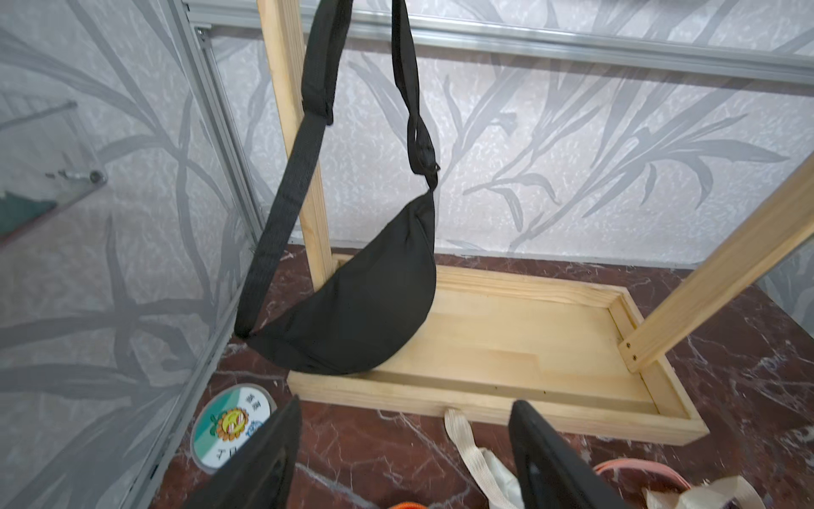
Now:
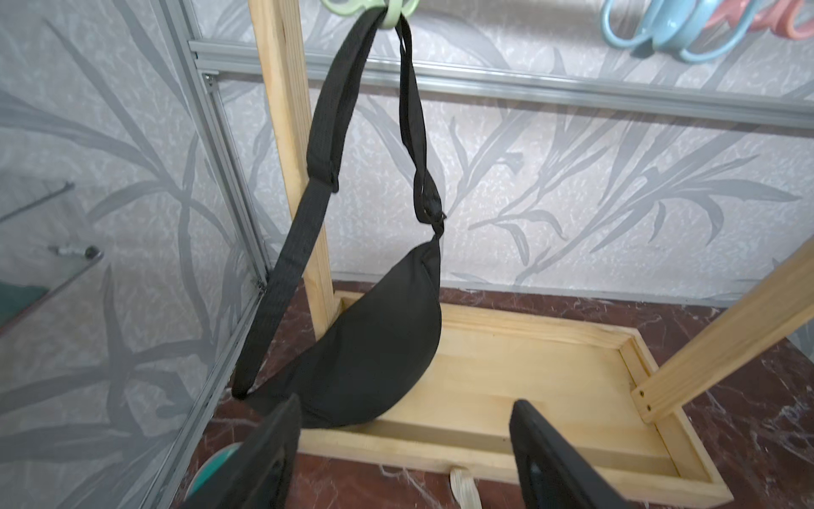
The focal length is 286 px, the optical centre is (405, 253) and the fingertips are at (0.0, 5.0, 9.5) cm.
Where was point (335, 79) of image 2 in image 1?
[326, 7]
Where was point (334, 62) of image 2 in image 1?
out of view
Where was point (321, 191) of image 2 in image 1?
[316, 124]
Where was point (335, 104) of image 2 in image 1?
[328, 29]
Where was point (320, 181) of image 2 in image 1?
[315, 114]
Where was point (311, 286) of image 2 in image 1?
[308, 234]
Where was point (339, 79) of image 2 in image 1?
[330, 7]
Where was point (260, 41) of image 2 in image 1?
out of view
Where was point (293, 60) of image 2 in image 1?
out of view
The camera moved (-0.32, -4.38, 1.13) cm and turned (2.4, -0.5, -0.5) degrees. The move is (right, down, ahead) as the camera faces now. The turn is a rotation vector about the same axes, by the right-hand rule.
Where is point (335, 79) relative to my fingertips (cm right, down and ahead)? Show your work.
Match in image 1: (326, 7)
Lens distortion: small, but non-square pixels can throw off triangulation
Estimated depth ≈ 19.4 cm
Right of the camera ≈ -4.7 cm
Down from the camera ≈ -11.1 cm
Offset = (right, down, depth) − fingertips = (-4.7, -11.1, 19.4) − (0.0, 5.0, 9.5) = (-4.7, -16.1, 9.9) cm
Is that point where the fingertips would close? no
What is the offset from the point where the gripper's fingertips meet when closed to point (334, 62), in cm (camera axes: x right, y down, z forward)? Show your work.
Match in image 1: out of view, so can't triangulate
Estimated depth ≈ 19.5 cm
Right of the camera ≈ -4.8 cm
Down from the camera ≈ -12.2 cm
Offset = (right, down, depth) − fingertips = (-4.8, -12.2, 19.5) − (0.0, 5.0, 9.5) = (-4.8, -17.2, 10.0) cm
Is that point where the fingertips would close? no
